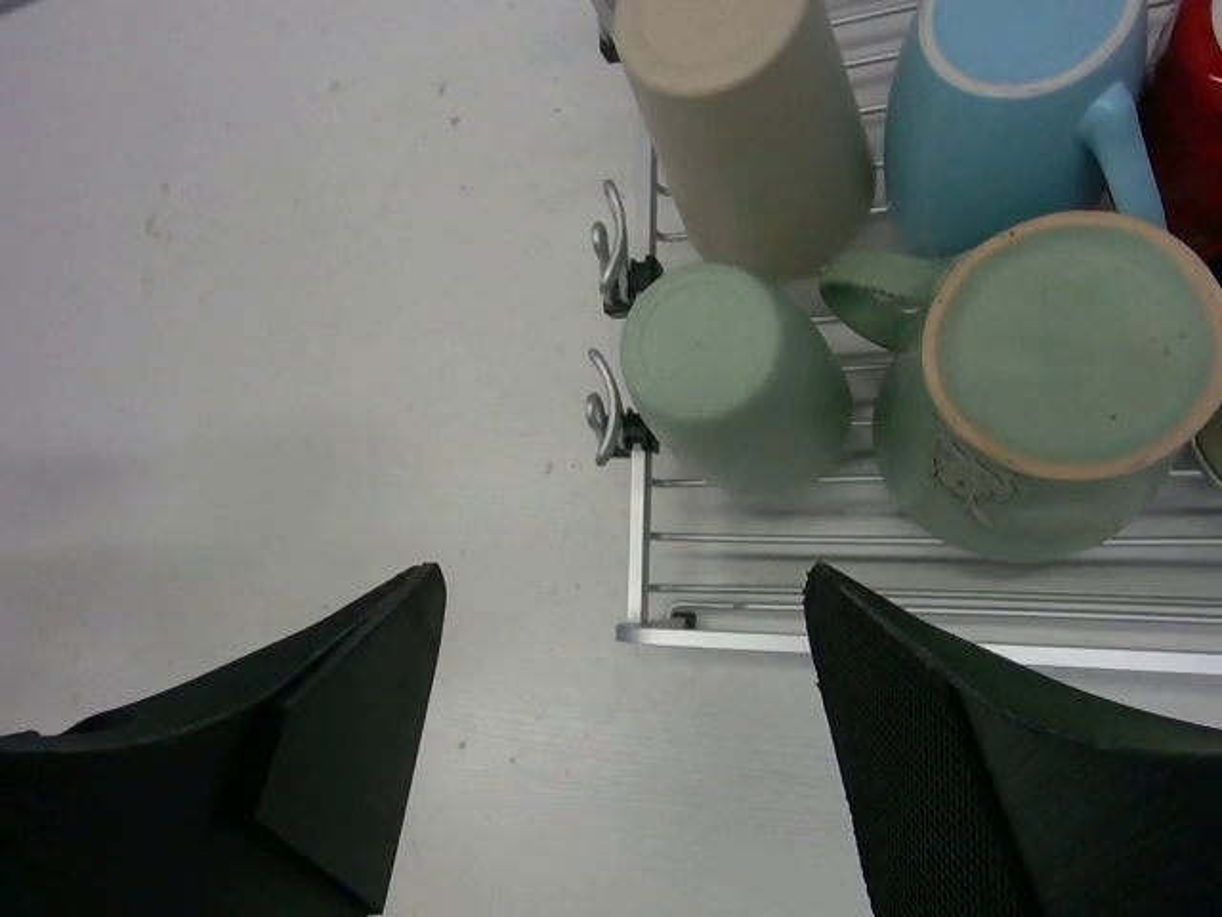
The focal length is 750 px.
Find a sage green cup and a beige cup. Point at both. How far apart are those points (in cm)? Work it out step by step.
Sage green cup: at (732, 377), depth ≈ 22.4 cm
Beige cup: at (739, 81), depth ≈ 21.3 cm
Difference across the image ≈ 8.3 cm
Depth difference = 22.4 − 21.3 = 1.1 cm
Straight-line distance = √(difference across the image² + depth difference²) = √(8.3² + 1.1²) = 8.4 cm
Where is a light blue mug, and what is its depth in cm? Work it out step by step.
Location: (1012, 113)
Edges: (885, 132), (1135, 111)
Size in the image = √((1135 − 885)² + (132 − 111)²) = 251 px
Physical size ≈ 7.4 cm
Distance from the camera = focal length × physical size / size in the image = 750 × 7.4 / 251 = 22.1 cm
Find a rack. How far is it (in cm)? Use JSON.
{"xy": [718, 564], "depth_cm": 37.6}
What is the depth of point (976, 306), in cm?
20.1
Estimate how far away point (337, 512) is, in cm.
46.2
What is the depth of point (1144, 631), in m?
0.311
